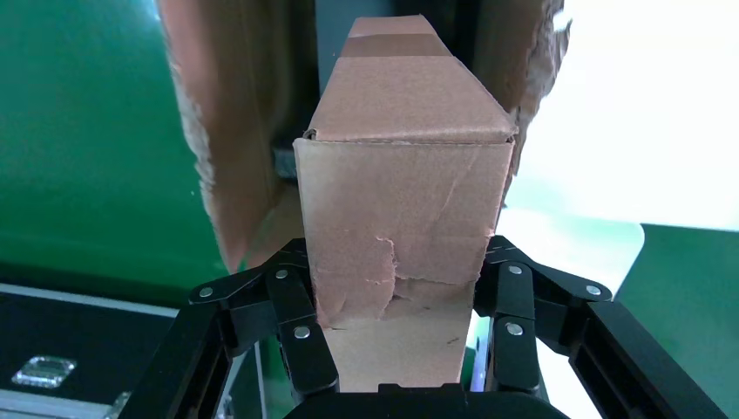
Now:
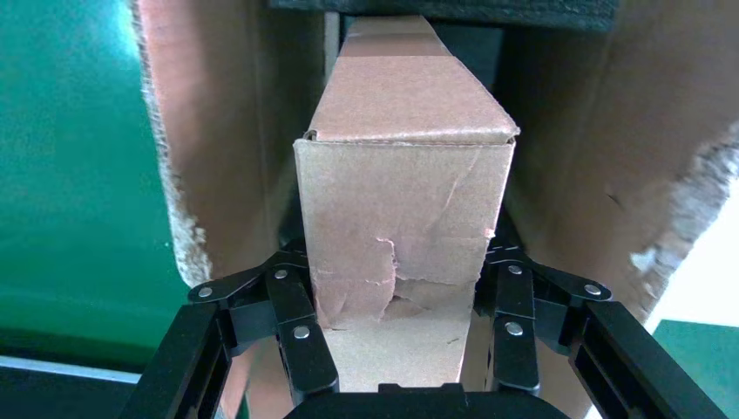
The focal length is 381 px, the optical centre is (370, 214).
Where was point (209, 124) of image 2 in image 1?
[205, 39]
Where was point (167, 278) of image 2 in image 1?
[198, 225]
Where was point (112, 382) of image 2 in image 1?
[153, 316]
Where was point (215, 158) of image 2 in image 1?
[211, 66]
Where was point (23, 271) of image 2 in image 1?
[73, 219]
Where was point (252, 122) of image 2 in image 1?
[241, 46]
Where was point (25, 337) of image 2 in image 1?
[79, 278]
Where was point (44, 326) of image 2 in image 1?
[94, 269]
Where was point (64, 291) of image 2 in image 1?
[108, 237]
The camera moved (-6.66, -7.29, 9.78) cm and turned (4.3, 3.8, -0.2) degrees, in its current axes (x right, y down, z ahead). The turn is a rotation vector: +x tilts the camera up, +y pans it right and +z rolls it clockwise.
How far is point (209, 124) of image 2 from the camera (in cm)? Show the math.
In image 1: (205, 39)
Lens distortion: small
Without the rotation = (205, 39) rotated by (-4.3, -3.8, 0.2) degrees = (180, 67)
Shift in y = 67 − 124 = -57 px
Pixels from centre = 67 − 214 = -147 px
Depth = (focal length × move down − pixels from centre × move ahead) ÷ shift = (381 × (-7.29) − (-147) × 9.78) ÷ (-57) = (-2777.49 − (-1437.66)) ÷ (-57) = -1339.83 ÷ (-57) = 23.5 cm
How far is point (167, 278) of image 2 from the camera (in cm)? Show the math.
In image 1: (198, 225)
Lens distortion: small
Without the rotation = (198, 225) rotated by (-4.3, -3.8, 0.2) degrees = (166, 254)
Shift in y = 254 − 278 = -24 px
Pixels from centre = 254 − 214 = 40 px
Depth = (focal length × move down − pixels from centre × move ahead) ÷ shift = (381 × (-7.29) − 40 × 9.78) ÷ (-24) = (-2777.49 − 391.2) ÷ (-24) = -3168.69 ÷ (-24) = 132.0 cm
